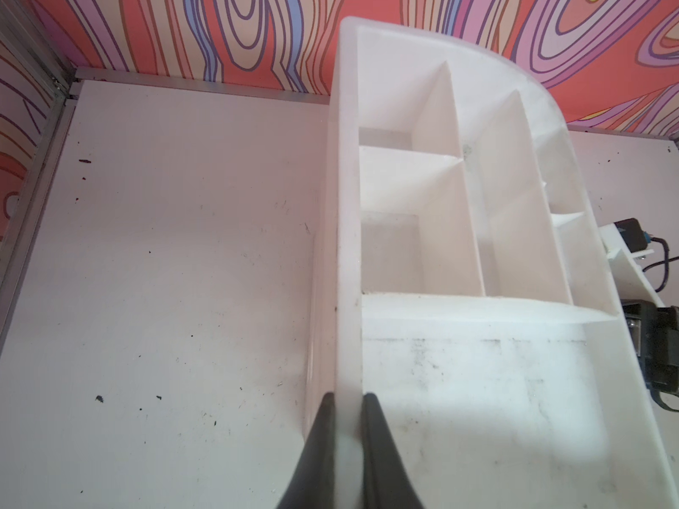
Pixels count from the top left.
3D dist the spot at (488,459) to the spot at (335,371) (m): 0.112
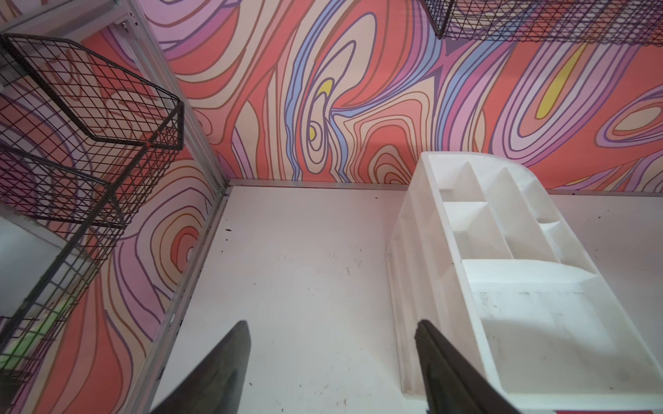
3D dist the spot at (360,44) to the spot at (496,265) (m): 0.382
